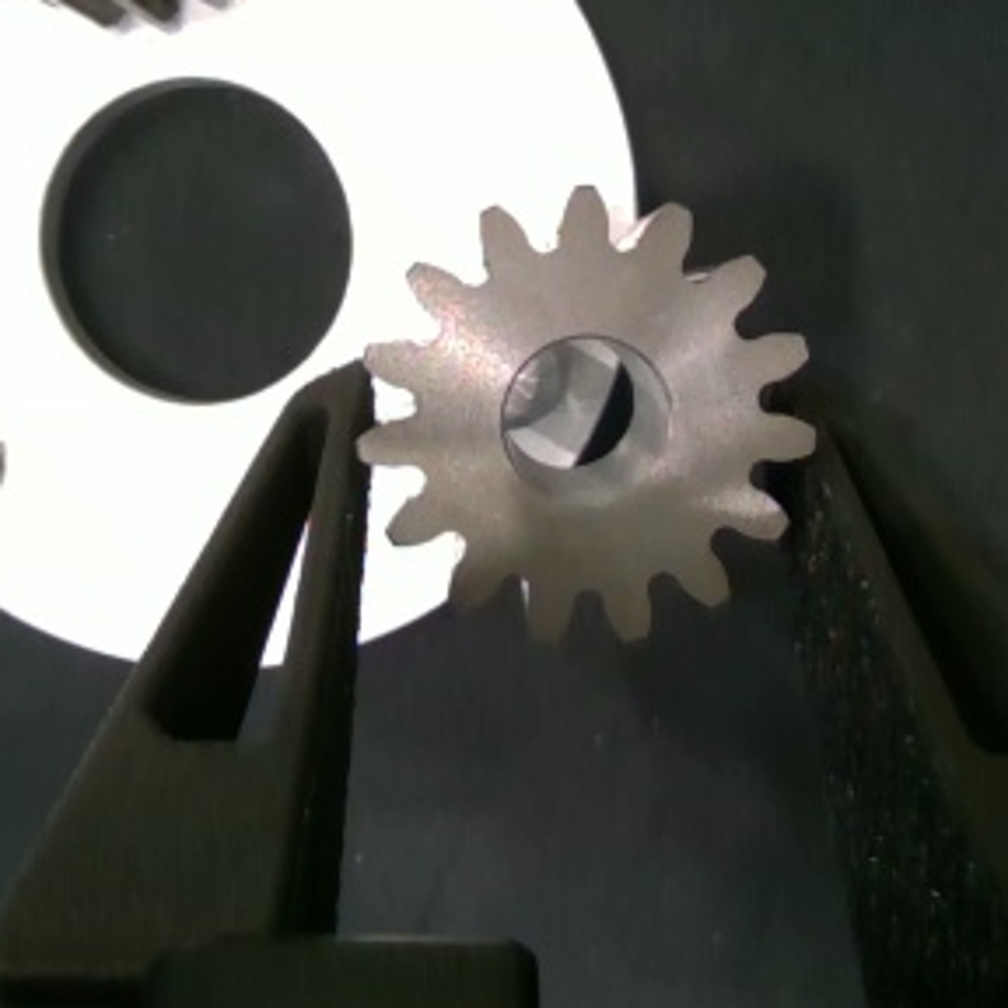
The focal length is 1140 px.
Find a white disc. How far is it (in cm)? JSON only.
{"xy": [407, 33], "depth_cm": 17.1}
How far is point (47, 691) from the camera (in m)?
0.196
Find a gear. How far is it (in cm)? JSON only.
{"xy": [593, 477], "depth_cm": 10.9}
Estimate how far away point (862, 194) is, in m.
0.175
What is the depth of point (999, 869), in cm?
6.9
